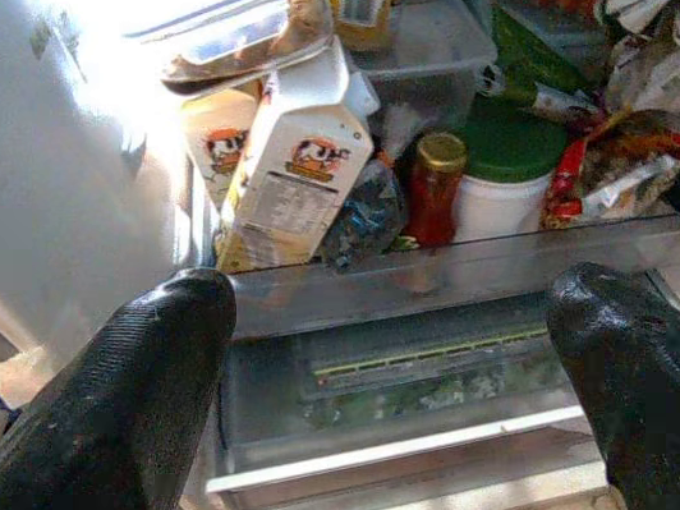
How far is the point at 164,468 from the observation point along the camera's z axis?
2.79 inches

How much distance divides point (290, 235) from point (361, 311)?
118 mm

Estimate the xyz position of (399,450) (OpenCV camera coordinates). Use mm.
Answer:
(51, 169, 442)

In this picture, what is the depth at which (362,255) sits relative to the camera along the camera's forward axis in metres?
0.409

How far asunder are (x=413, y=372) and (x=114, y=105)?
332 mm

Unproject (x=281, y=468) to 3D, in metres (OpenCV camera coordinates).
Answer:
(-0.049, 0.180, 0.434)

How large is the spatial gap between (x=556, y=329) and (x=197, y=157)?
38.6 centimetres

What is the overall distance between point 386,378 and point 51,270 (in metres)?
0.322

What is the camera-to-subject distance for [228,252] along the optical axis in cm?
40.6

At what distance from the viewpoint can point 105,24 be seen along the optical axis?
301mm

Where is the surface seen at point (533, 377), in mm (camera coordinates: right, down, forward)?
(185, 117, 485)

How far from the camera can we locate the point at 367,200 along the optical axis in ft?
1.282

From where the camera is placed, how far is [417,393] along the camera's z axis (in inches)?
18.91

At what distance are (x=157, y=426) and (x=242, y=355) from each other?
447 millimetres

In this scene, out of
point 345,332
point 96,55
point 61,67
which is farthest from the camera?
point 345,332

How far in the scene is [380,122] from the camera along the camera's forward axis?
14.97 inches

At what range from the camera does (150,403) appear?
0.217 feet

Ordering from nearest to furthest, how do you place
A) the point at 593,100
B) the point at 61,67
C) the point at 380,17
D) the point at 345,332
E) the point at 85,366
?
the point at 85,366 < the point at 61,67 < the point at 380,17 < the point at 593,100 < the point at 345,332

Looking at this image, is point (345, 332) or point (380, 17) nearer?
point (380, 17)

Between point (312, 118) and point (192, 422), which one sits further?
point (312, 118)

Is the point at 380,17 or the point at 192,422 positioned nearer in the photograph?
the point at 192,422

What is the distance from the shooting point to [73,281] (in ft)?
0.827

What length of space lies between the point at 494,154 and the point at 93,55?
0.913 feet
